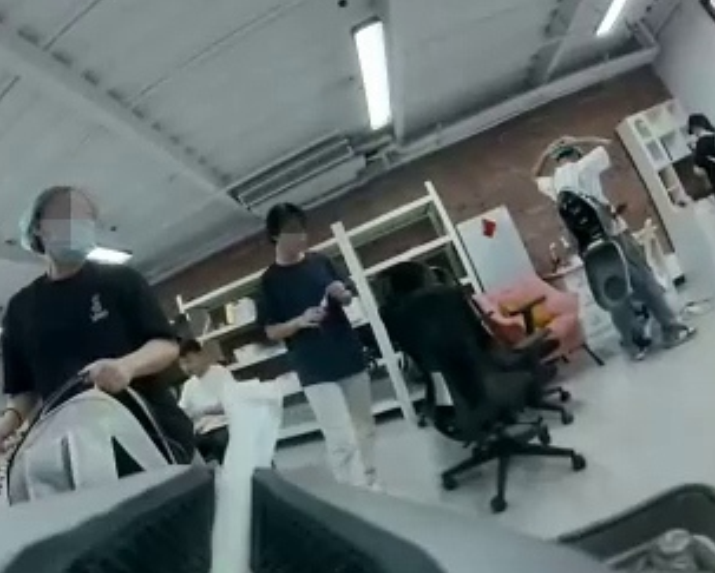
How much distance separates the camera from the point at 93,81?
5.333ft

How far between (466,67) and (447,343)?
10.349ft

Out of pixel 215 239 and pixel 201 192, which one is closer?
pixel 201 192

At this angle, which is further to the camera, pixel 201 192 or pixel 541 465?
pixel 201 192

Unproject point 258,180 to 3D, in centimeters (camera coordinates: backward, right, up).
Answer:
(-358.3, -99.9, 113.8)

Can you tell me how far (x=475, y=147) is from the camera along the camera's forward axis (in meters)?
4.163

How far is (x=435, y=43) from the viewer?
9.604 ft

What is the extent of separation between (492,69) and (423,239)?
2007 millimetres

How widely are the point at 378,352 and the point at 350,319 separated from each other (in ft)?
1.434

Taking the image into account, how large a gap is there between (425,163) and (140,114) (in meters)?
3.140

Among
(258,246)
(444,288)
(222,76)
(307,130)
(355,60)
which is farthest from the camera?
(258,246)

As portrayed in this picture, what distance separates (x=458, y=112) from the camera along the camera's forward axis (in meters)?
4.289

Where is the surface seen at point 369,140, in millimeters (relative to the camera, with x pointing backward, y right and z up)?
(-3861, 183, 1590)

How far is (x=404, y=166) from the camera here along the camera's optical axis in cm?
423.7

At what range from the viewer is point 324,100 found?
3.080 metres

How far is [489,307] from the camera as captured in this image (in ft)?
10.506

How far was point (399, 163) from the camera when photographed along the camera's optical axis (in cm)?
414.8

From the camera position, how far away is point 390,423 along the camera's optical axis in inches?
133.28

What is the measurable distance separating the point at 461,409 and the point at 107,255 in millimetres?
3410

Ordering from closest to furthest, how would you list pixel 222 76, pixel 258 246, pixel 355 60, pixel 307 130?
1. pixel 222 76
2. pixel 355 60
3. pixel 307 130
4. pixel 258 246

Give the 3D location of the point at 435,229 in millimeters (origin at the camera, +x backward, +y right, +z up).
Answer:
(-4086, 871, 619)

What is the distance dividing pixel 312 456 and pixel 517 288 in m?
2.349

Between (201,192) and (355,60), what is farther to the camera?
(201,192)
